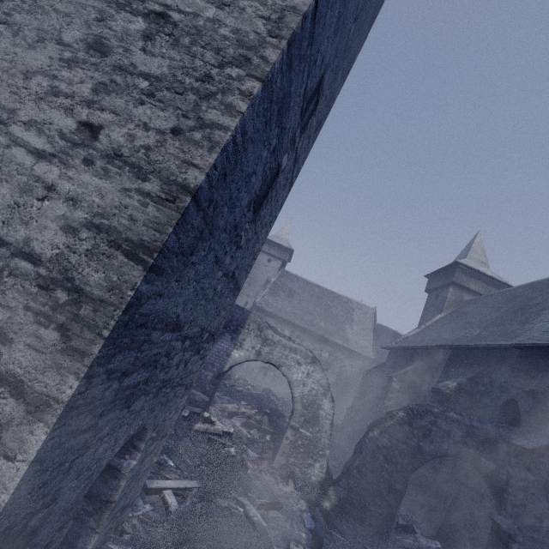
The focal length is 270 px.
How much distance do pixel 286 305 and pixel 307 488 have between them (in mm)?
21960

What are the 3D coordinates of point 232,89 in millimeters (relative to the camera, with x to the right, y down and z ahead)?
(-342, -1519, 2256)

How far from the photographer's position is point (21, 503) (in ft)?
5.28

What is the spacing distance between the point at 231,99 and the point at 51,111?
1.41 metres

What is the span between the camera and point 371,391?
19.4 m

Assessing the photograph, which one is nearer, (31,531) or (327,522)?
(31,531)

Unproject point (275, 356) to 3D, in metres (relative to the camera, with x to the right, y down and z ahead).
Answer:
(0.05, 2.98, 9.98)

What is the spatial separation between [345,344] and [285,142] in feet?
87.6

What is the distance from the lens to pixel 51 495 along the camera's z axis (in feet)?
6.19

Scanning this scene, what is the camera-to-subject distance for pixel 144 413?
3.01 metres

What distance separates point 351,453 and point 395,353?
7100 mm

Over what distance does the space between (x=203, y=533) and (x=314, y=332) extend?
24.0m

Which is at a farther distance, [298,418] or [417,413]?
[298,418]

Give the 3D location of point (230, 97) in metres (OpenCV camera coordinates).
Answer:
(-0.36, -1.44, 2.23)

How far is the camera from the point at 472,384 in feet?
36.7

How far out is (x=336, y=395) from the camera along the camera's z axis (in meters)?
26.8

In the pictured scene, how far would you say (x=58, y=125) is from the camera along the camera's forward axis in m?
2.13

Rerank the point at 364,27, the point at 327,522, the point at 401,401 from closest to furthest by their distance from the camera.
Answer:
1. the point at 364,27
2. the point at 327,522
3. the point at 401,401

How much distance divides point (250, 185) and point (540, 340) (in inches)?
434

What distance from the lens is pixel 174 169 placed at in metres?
2.05

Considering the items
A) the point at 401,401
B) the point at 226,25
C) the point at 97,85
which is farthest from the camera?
the point at 401,401

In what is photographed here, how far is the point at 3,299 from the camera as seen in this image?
1.77 m

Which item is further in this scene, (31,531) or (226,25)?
(226,25)
